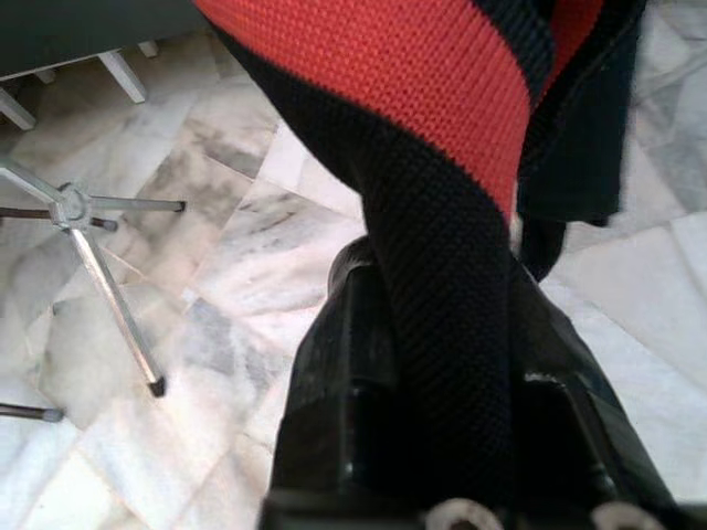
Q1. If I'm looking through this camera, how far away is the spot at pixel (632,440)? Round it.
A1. ~0.06 m

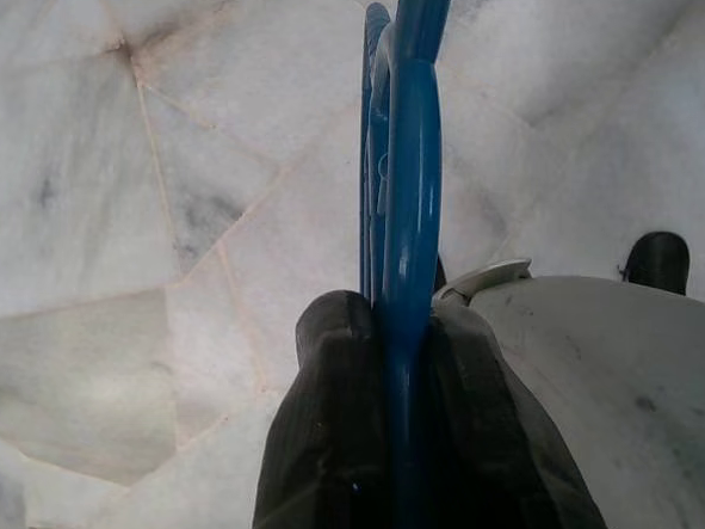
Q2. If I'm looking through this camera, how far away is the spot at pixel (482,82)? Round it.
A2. ~0.62 m

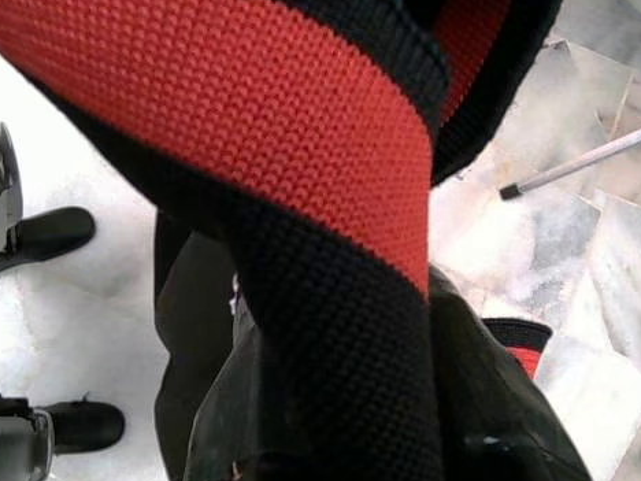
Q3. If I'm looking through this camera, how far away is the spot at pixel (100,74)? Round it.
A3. ~0.05 m

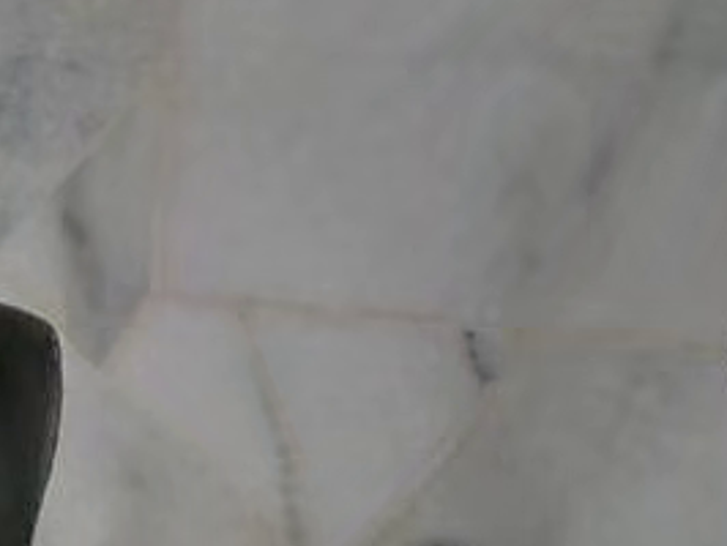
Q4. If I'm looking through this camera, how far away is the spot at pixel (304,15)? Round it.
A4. ~0.69 m

